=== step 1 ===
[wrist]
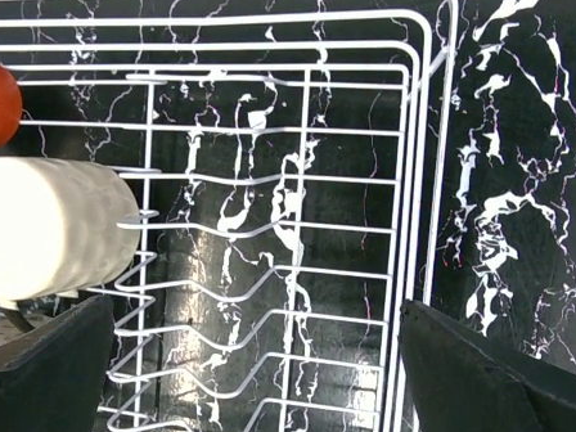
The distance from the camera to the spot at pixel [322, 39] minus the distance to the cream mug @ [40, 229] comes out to 9cm.
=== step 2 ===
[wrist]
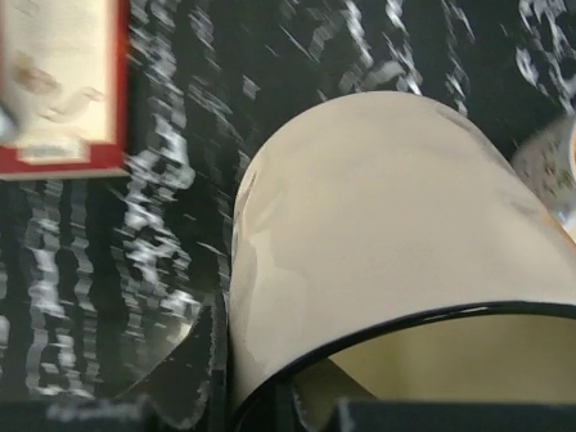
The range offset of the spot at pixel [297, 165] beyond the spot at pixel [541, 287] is 4cm.
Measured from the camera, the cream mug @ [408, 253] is 10cm away.
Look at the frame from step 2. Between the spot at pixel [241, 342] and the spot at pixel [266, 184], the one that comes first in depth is the spot at pixel [241, 342].
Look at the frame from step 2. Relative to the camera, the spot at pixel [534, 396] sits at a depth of 13cm.
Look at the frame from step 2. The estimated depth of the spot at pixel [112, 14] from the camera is 45cm.
